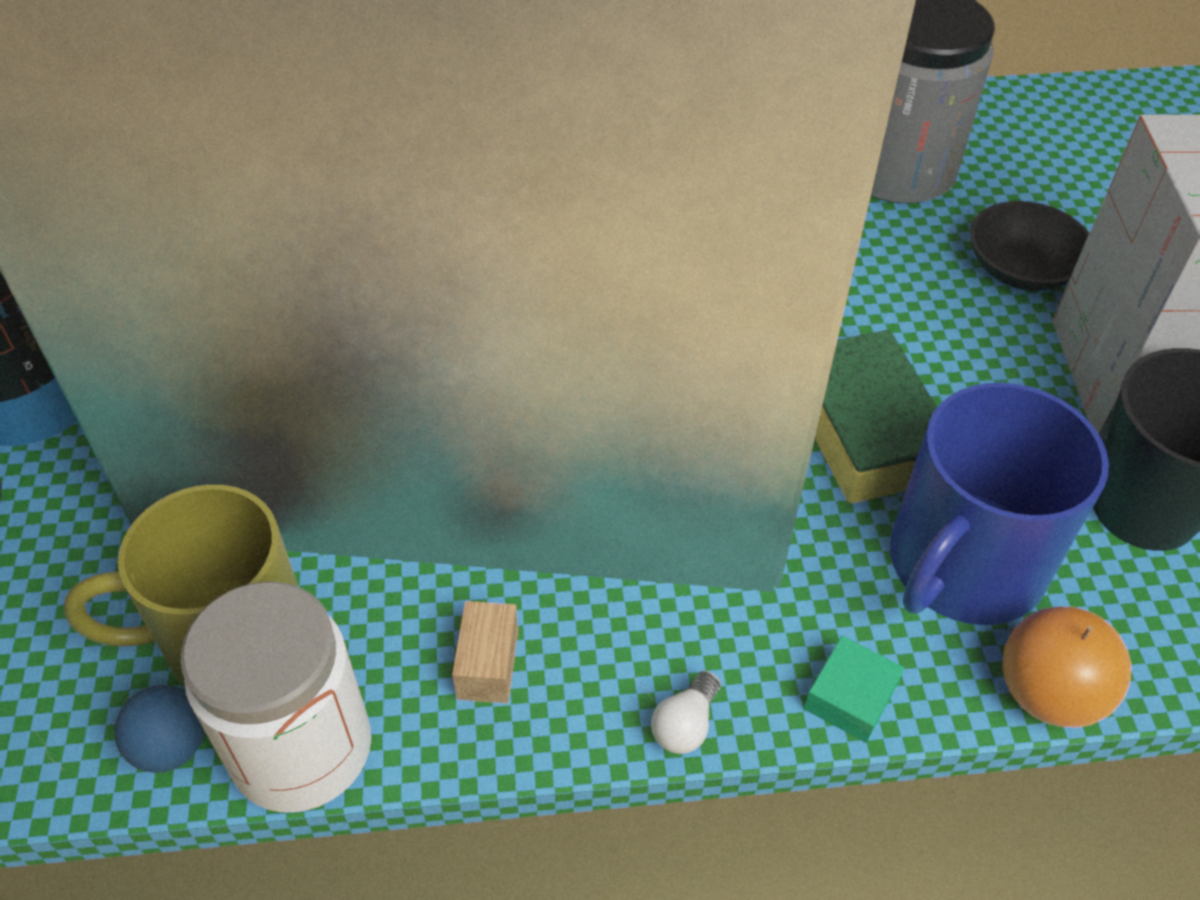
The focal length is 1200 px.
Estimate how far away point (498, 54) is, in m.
0.427
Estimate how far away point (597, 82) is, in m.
0.432
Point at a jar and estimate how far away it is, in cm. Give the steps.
Pixel: (277, 695)
Edge pixels: (200, 722), (352, 672)
Apparent size = √((352 - 200)² + (722 - 672)²) = 160 px
Physical size ≈ 6.9 cm
Distance from the camera = focal length × physical size / apparent size = 1200 × 6.9 / 160 = 51.8 cm
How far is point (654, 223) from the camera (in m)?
0.480
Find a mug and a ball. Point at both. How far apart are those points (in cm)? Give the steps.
Mug: pixel (1004, 471), depth ≈ 69.5 cm
Ball: pixel (158, 729), depth ≈ 58.2 cm
Offset in the image plane ≈ 46.5 cm
Depth offset = 69.5 - 58.2 = 11.3 cm
Distance = √(offset in the image plane² + depth offset²) = √(46.5² + 11.3²) = 47.9 cm
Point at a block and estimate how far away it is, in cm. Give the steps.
Pixel: (853, 688)
Edge pixels: (833, 725), (873, 651)
Apparent size = √((873 - 833)² + (725 - 651)²) = 84 px
Physical size ≈ 4.4 cm
Distance from the camera = focal length × physical size / apparent size = 1200 × 4.4 / 84 = 62.9 cm
